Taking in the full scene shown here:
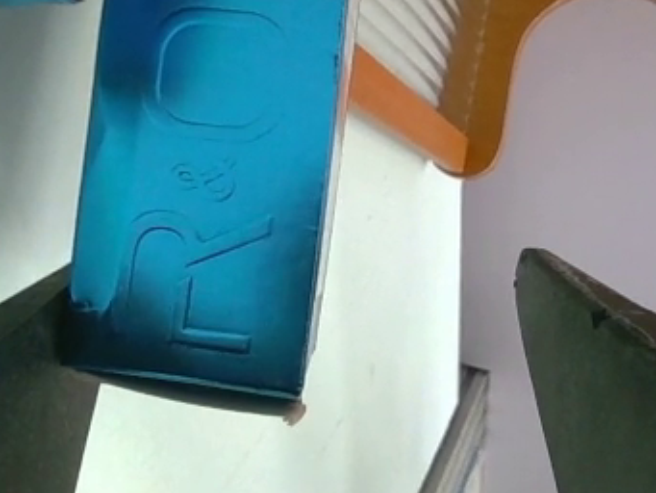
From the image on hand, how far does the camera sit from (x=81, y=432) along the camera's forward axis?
132 mm

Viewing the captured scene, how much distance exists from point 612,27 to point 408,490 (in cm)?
34.9

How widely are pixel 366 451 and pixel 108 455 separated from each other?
24.0 cm

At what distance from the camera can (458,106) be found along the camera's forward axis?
0.412 metres

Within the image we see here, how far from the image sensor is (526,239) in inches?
24.49

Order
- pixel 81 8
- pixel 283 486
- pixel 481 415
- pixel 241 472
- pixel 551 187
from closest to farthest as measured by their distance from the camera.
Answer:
pixel 81 8 < pixel 241 472 < pixel 283 486 < pixel 551 187 < pixel 481 415

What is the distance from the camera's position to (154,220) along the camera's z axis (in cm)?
10.7

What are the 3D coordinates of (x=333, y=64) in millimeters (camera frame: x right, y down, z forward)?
(1, -26, 103)

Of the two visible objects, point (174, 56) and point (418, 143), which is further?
point (418, 143)

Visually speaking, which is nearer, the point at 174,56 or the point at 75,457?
the point at 174,56

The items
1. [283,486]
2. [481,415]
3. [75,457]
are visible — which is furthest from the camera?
[481,415]

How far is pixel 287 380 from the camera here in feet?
0.352

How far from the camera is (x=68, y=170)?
0.173 m

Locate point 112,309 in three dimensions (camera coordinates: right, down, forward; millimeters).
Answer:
(-31, 9, 109)

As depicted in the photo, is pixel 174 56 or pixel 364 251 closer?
pixel 174 56

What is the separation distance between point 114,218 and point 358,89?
0.567 feet

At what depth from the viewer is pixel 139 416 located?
0.728 ft

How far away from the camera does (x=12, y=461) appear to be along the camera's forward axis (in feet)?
0.338

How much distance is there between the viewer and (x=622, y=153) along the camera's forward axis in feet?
1.789

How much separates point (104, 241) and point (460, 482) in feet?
2.077

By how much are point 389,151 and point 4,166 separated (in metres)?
0.242

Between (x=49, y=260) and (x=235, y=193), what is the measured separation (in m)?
0.087

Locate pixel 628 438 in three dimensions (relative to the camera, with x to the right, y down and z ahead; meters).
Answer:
(0.038, 0.024, 0.098)
